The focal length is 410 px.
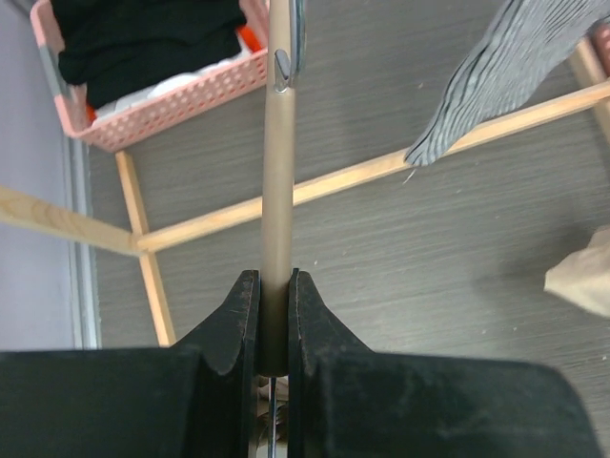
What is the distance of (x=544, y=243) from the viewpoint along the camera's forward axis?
50.4 cm

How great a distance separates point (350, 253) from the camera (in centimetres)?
51.8

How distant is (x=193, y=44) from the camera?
1.687ft

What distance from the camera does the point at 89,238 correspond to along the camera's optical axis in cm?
39.0

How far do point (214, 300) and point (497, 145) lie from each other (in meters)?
0.40

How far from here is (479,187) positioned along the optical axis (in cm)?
52.2

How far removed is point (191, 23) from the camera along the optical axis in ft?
1.70

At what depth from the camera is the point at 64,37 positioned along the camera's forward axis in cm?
52.6

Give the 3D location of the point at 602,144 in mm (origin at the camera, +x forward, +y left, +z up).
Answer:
(521, -359, 102)

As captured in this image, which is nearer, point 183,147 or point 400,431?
point 400,431

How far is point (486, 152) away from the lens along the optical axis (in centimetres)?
52.9

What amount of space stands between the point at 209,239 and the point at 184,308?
0.10 meters

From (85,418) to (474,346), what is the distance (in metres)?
0.52

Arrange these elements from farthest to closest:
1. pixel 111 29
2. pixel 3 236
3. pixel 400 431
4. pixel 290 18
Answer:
pixel 111 29 > pixel 3 236 > pixel 290 18 > pixel 400 431

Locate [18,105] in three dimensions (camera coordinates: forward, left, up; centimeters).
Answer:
(52.2, 38.4, 16.6)

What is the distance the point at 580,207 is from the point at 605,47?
20.0 cm

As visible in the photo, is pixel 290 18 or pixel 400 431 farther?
pixel 290 18

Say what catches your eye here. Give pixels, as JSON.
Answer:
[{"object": "bare wooden hanger", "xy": [277, 191]}]
